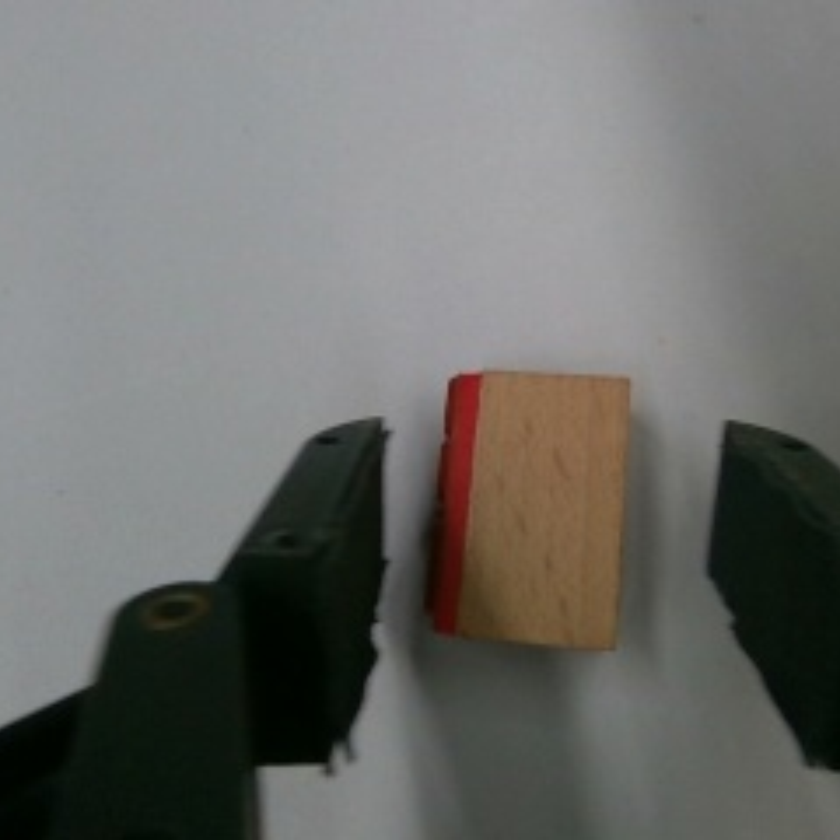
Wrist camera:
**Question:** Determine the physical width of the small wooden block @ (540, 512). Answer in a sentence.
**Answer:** I'd put it at 2.4 centimetres.

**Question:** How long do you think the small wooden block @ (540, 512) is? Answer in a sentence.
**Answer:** It's 3.5 centimetres long.

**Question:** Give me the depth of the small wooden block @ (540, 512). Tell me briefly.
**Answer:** Maybe 9.9 centimetres.

